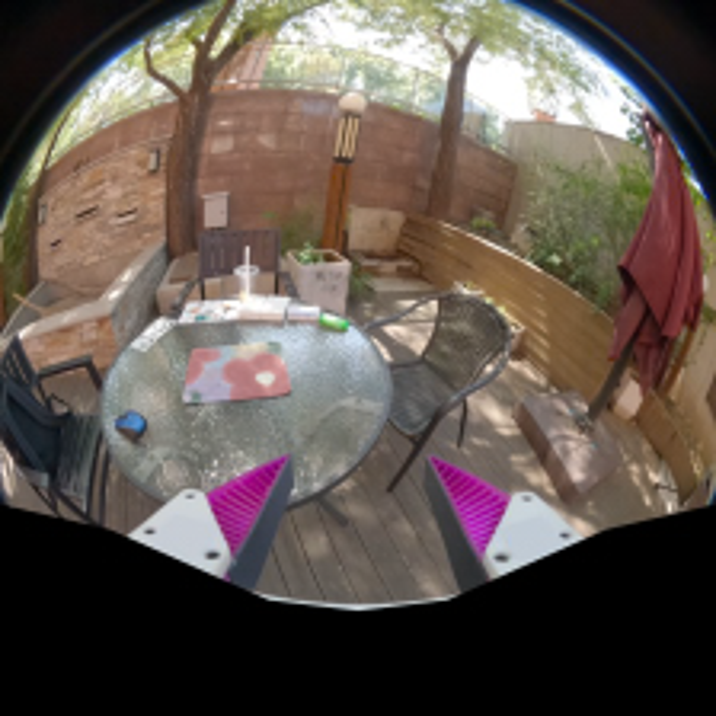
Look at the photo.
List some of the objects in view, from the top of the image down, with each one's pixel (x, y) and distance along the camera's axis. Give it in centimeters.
1. wooden lamp post: [350, 119], 181.2 cm
2. black chair: [218, 250], 133.6 cm
3. clear cup with straw: [247, 273], 87.1 cm
4. white planter: [324, 286], 213.6 cm
5. green object: [327, 321], 85.6 cm
6. black chair: [468, 343], 119.1 cm
7. floral placemat: [222, 372], 62.4 cm
8. blue object: [132, 426], 40.7 cm

